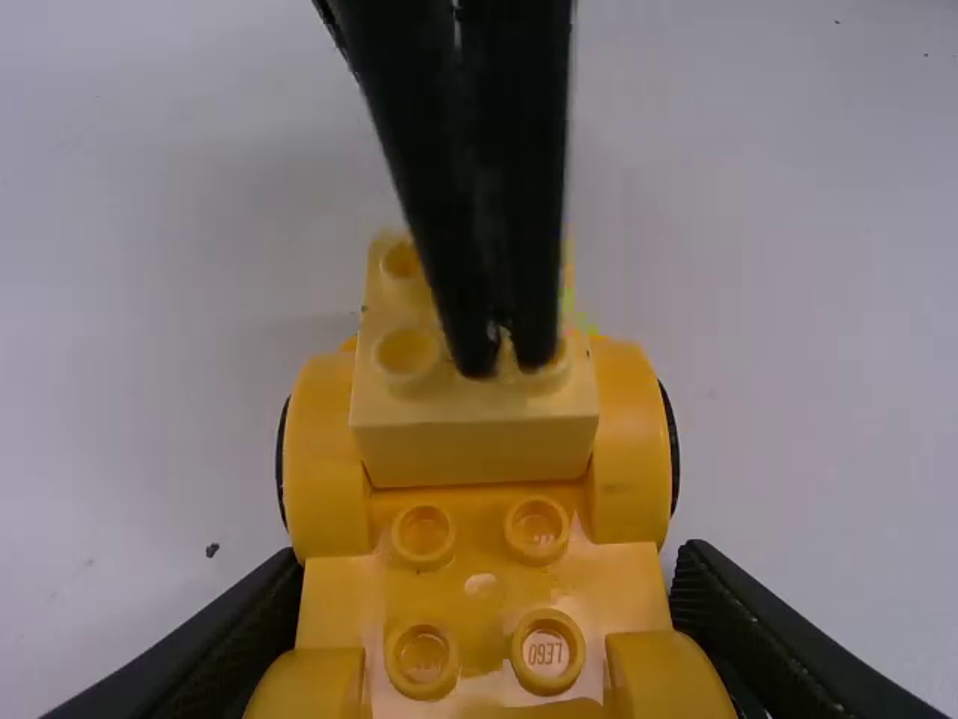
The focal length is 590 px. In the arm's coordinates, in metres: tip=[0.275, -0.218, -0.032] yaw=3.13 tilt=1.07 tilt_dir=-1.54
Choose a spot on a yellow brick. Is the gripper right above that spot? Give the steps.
Yellow brick: pixel (476, 447)
Where the gripper would land: (494, 577)
Error right in the picture ≈ 0.000 m
Error up in the picture ≈ 0.009 m
Picture right, in the arm's axes = (cos(yaw), sin(yaw)) = (cos(3.13), sin(3.13)) = (-1.000, 0.012)
Picture up, in the arm's axes = (-sin(yaw), cos(yaw)) = (-0.012, -1.000)
Move = error right × picture right + error up × picture up = 0.000 × (-1.000, 0.012) + 0.009 × (-0.012, -1.000) = (0.000, -0.009) m
New position = tip + move = (0.275, -0.218) + (0.000, -0.009) = (0.275, -0.227) m
Length of the move = √(0.000² + (-0.009)²) = 0.009 m
Lined up (within 0.02 m)? 0.009 < 0.02, so yes
